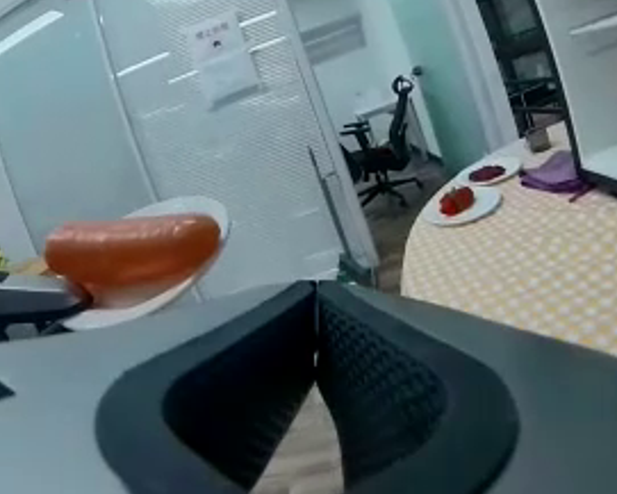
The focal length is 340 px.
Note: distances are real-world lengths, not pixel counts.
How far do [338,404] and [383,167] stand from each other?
2.662 meters

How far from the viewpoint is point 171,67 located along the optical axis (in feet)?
5.143

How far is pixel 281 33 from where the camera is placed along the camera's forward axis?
149.4 cm

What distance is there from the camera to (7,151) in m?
1.763

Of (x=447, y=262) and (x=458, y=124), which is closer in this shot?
(x=447, y=262)

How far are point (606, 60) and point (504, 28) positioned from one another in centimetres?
366.4

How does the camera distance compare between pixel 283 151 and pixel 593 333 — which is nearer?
pixel 593 333

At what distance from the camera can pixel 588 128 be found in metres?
0.409

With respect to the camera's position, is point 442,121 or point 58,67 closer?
point 58,67

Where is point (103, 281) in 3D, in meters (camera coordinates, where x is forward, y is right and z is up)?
(0.217, -0.132, -0.029)

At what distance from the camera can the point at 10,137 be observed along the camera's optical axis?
1729mm

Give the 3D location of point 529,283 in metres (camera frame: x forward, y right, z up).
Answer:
(0.377, 0.253, -0.056)

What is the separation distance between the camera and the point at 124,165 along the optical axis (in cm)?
178.2

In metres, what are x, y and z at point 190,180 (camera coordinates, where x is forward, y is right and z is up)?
(1.808, -0.642, 0.331)

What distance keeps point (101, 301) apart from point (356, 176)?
8.199 ft

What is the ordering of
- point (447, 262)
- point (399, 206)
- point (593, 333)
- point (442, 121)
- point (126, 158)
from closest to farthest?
point (593, 333) → point (447, 262) → point (126, 158) → point (442, 121) → point (399, 206)

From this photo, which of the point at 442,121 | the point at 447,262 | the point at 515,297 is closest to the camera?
the point at 515,297

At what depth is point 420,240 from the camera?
0.581 m

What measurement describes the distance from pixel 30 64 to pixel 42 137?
1.480 feet

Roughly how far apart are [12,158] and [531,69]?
4.214 m

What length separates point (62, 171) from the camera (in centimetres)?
180.5

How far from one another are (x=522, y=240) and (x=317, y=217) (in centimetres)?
145.5

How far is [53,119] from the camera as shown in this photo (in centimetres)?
168.4
